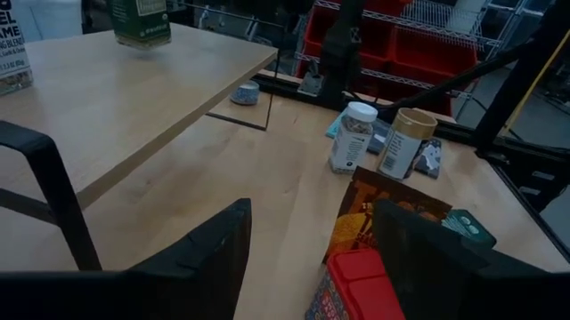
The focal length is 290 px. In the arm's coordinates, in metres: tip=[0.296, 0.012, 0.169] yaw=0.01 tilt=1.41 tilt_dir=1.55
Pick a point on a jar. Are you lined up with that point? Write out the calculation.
Jar: at (354, 132)
Going straight down, the gripper lands: below the image
Offset right in the image: about 0.105 m
Offset up in the image: about 0.303 m
Image right, in the arm's axes = (cos(yaw), sin(yaw)) = (cos(0.01), sin(0.01)) = (1.000, 0.010)
Image up, in the arm's axes = (-sin(yaw), cos(yaw)) = (-0.010, 1.000)
Move = offset right * image right + offset up * image up = 0.105 * (1.000, 0.010) + 0.303 * (-0.010, 1.000) = (0.102, 0.304) m
Target = tip + move = (0.296, 0.012) + (0.102, 0.304) = (0.398, 0.316) m
Length of the move = sqrt(0.102^2 + 0.304^2) = 0.321 m
Lined up (within 0.02 m)? 0.321 >= 0.02, so no
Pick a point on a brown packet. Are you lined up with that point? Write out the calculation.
Brown packet: at (372, 187)
Going straight down, the gripper lands: below the image
Offset right in the image: about 0.075 m
Offset up in the image: about 0.118 m
Image right, in the arm's axes = (cos(yaw), sin(yaw)) = (cos(0.01), sin(0.01)) = (1.000, 0.010)
Image up, in the arm's axes = (-sin(yaw), cos(yaw)) = (-0.010, 1.000)
Move = offset right * image right + offset up * image up = 0.075 * (1.000, 0.010) + 0.118 * (-0.010, 1.000) = (0.074, 0.119) m
Target = tip + move = (0.296, 0.012) + (0.074, 0.119) = (0.370, 0.131) m
Length of the move = sqrt(0.074^2 + 0.119^2) = 0.140 m
Lined up (within 0.02 m)? 0.140 >= 0.02, so no
